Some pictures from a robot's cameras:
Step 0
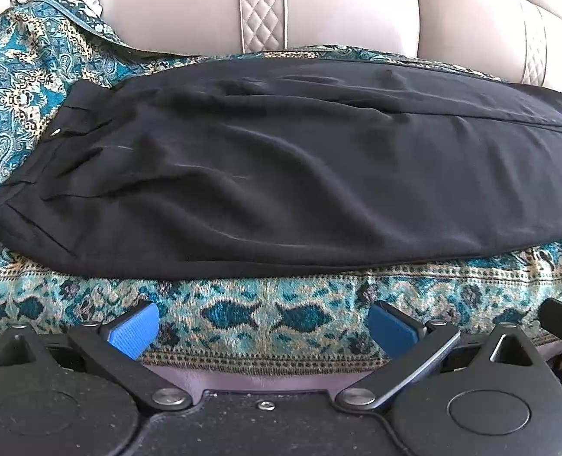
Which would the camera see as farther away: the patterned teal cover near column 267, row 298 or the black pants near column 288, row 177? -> black pants
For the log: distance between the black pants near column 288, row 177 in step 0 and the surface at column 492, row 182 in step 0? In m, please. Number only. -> 0.211
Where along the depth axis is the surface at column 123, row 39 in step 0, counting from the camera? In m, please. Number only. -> 0.532
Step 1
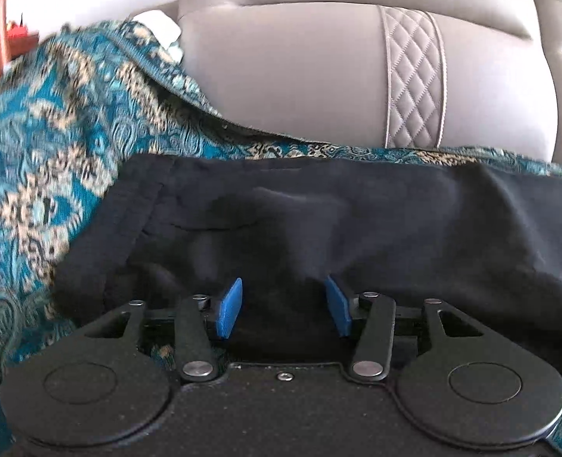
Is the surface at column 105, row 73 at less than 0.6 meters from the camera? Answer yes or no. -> Yes.
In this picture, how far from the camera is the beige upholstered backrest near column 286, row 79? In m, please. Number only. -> 0.364
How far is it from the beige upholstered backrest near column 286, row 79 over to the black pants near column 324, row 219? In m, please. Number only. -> 0.260
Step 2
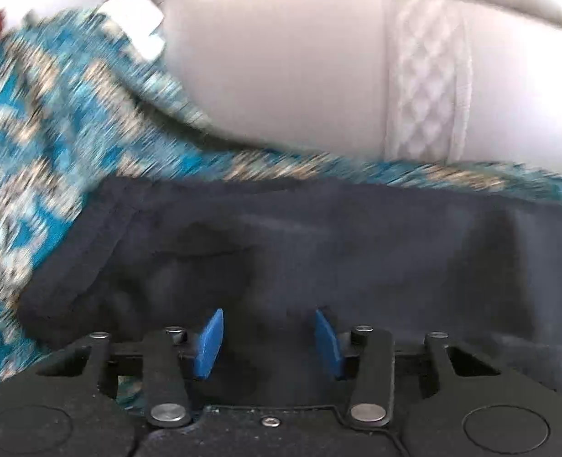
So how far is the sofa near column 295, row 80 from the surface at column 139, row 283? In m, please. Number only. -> 0.292
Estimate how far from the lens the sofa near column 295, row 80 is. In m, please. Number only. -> 0.382
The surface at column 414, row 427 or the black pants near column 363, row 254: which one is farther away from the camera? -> black pants near column 363, row 254
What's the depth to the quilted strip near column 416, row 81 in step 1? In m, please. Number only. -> 0.329
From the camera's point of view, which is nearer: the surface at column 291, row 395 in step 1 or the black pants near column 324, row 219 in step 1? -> surface at column 291, row 395 in step 1
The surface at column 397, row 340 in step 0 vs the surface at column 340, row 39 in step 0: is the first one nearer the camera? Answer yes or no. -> Yes.
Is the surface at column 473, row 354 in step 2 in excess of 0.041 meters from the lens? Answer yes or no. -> Yes.
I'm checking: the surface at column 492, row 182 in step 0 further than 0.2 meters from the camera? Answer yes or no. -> Yes.
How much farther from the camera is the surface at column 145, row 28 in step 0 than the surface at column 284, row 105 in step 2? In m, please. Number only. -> 0.130
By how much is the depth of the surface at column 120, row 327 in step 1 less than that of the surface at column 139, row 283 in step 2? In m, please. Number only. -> 0.138
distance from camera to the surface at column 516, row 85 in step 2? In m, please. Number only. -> 0.327
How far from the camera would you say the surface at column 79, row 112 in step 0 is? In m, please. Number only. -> 0.382
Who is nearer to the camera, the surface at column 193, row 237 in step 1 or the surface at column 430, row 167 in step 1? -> surface at column 193, row 237 in step 1
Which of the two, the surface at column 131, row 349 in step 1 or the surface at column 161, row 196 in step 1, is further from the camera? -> surface at column 161, row 196 in step 1
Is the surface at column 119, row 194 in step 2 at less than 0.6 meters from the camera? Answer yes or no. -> Yes.
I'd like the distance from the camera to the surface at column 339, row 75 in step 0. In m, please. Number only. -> 0.400
